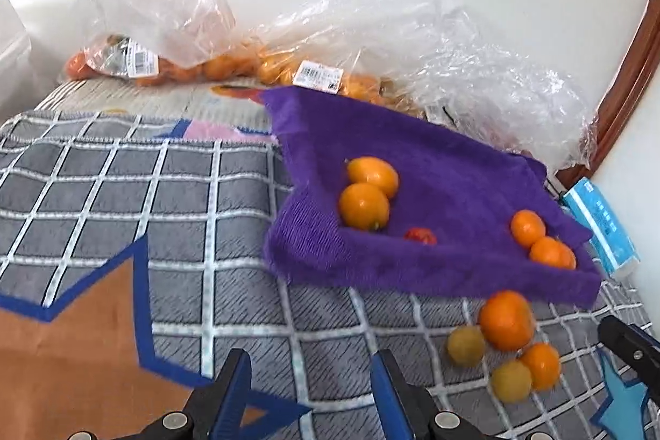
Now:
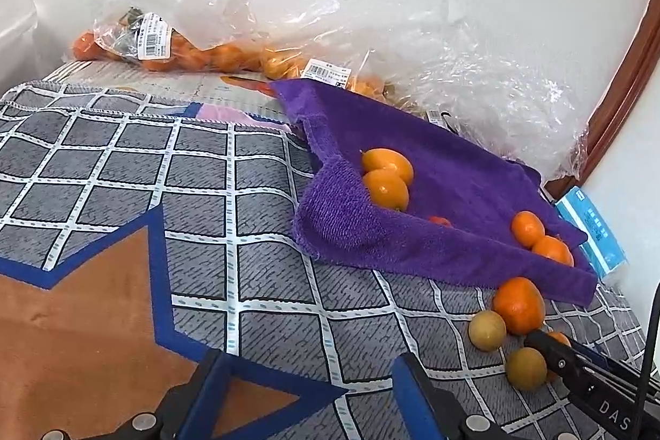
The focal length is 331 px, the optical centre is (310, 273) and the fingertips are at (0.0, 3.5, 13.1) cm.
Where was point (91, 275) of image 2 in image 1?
[84, 308]
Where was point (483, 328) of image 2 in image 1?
[462, 344]
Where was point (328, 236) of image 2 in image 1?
[300, 260]
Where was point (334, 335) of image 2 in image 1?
[303, 356]
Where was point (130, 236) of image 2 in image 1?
[118, 269]
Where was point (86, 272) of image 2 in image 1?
[80, 306]
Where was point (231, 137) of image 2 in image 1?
[216, 156]
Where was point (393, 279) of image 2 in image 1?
[369, 297]
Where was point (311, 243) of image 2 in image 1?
[284, 266]
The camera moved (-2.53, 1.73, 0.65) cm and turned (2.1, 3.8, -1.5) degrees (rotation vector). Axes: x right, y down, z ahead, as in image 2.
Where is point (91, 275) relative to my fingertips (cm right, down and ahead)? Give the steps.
Same point in image 1: (84, 308)
Lens distortion: too large to triangulate
Estimated depth ≈ 11.6 cm
Right of the camera ≈ -9.1 cm
Down from the camera ≈ 0.1 cm
From the fingertips = (right, down, depth) − fingertips = (-9.1, 0.1, 11.6) − (0.0, 3.5, 13.1) = (-9.1, -3.4, -1.5) cm
Between the fingers? no
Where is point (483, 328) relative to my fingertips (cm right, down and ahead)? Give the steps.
Same point in image 1: (462, 344)
Lens distortion: too large to triangulate
Estimated depth ≈ 16.6 cm
Right of the camera ≈ 9.7 cm
Down from the camera ≈ 3.1 cm
From the fingertips = (right, down, depth) − fingertips = (9.7, 3.1, 16.6) − (0.0, 3.5, 13.1) = (9.7, -0.4, 3.5) cm
Between the fingers? no
